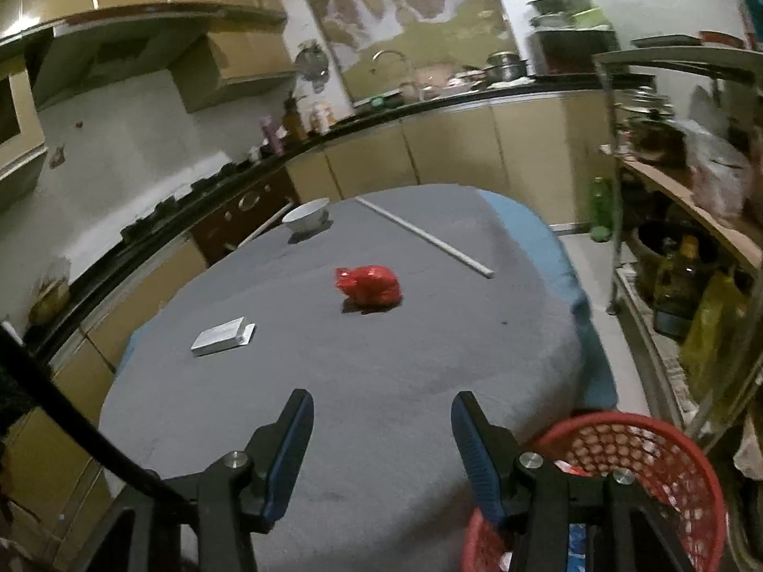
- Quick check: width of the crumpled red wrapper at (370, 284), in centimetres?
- 7.7 cm
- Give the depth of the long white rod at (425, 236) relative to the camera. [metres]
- 0.518 m
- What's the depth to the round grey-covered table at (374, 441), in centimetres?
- 25.5 cm
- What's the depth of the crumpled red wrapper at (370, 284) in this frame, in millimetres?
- 389 mm
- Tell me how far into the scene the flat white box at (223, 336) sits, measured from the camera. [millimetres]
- 456 mm
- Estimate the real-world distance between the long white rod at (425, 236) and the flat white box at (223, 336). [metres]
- 0.354 m
